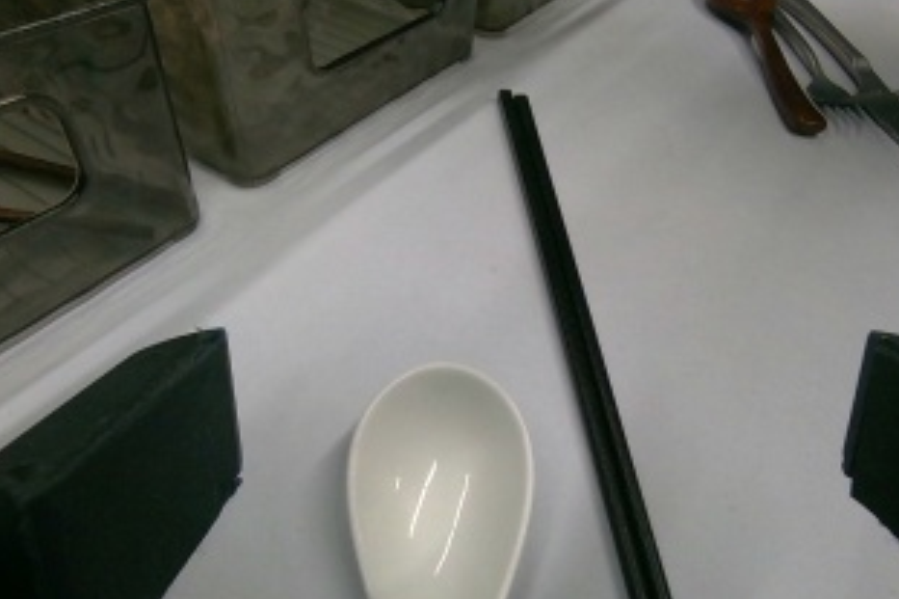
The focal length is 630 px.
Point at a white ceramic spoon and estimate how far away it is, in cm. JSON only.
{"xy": [440, 452], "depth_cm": 14.8}
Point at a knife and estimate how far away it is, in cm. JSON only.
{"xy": [891, 114], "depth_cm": 31.2}
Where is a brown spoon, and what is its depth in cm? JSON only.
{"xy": [753, 13], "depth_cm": 36.2}
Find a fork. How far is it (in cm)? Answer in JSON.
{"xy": [828, 94], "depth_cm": 31.8}
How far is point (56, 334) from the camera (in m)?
0.176
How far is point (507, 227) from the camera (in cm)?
22.8
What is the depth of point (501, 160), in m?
0.255
